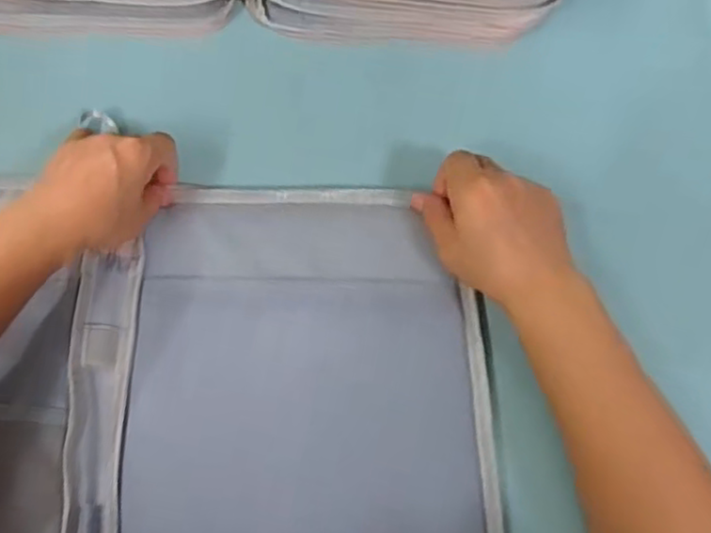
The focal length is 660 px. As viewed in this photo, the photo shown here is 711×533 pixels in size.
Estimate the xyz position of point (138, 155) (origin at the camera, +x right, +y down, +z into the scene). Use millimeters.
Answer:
(-130, -67, 381)

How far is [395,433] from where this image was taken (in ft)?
1.329

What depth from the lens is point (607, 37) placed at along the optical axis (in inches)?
22.81

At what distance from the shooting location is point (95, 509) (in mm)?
357

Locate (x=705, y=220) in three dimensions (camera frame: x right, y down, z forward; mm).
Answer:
(234, -31, 517)

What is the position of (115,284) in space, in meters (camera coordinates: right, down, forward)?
(-0.155, 0.012, 0.408)

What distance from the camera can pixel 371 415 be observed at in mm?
406

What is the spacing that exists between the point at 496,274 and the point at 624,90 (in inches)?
9.25

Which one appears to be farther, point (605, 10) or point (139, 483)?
point (605, 10)

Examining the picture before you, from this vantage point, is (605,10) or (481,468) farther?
(605,10)

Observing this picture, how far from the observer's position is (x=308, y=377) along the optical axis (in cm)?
41.0

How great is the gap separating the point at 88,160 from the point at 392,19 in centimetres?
26.0

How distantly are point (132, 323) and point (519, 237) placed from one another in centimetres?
23.7

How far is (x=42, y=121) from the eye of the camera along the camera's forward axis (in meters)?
0.456

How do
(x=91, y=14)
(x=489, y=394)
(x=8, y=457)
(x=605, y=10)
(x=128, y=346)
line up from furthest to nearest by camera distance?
1. (x=605, y=10)
2. (x=91, y=14)
3. (x=489, y=394)
4. (x=128, y=346)
5. (x=8, y=457)

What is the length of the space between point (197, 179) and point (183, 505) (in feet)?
0.722

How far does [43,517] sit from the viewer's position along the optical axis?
1.120 ft

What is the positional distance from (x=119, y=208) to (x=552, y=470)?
0.299 m

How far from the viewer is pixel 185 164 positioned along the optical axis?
462 millimetres

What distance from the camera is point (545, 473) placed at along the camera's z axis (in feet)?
1.390

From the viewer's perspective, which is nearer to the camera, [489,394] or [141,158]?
[141,158]

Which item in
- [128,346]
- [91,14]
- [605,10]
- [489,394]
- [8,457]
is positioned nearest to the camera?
[8,457]

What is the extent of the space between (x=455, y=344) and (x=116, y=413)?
21.5 cm
